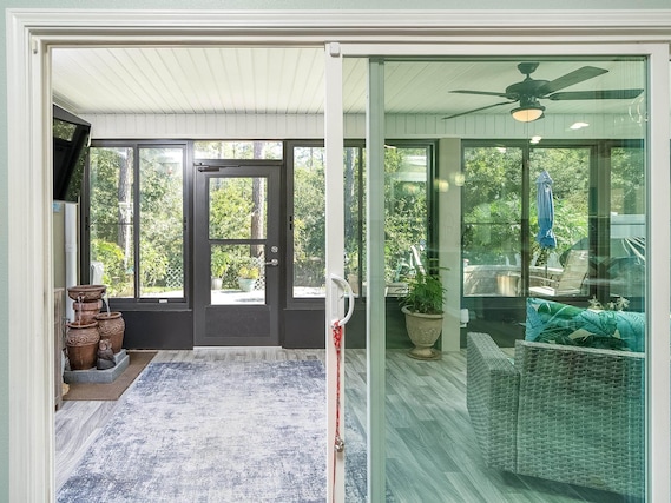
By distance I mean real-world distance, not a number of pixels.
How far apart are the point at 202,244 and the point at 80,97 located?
188 centimetres

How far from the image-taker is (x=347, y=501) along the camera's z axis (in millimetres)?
1608

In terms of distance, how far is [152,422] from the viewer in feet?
10.8

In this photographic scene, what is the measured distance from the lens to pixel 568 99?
62.9 inches

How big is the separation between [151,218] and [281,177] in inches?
59.9

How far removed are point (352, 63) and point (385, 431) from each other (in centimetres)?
125

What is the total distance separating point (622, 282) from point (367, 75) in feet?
3.67

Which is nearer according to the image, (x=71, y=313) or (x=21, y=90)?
(x=21, y=90)

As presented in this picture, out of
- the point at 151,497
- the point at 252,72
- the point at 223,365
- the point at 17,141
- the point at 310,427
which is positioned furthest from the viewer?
the point at 223,365

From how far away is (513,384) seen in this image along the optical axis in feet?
5.22

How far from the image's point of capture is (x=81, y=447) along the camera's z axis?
2.90 meters

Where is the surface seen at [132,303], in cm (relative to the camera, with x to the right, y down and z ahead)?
(-227, 58, 533)

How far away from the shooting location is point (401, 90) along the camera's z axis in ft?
5.13

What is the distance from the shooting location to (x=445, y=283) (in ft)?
5.28

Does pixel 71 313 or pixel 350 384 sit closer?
pixel 350 384

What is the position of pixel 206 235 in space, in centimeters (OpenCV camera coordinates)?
(-146, -19, 540)

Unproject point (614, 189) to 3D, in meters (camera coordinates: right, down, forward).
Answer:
(0.96, -0.22, 1.62)

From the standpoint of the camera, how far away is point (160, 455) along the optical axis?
2.79 metres

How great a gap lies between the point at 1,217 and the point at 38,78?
465 mm

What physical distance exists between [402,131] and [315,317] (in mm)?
4023

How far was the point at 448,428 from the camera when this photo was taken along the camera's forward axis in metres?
1.61

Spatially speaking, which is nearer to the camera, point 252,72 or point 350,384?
point 350,384

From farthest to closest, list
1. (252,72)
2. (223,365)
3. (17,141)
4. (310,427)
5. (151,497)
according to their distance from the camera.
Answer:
(223,365), (252,72), (310,427), (151,497), (17,141)
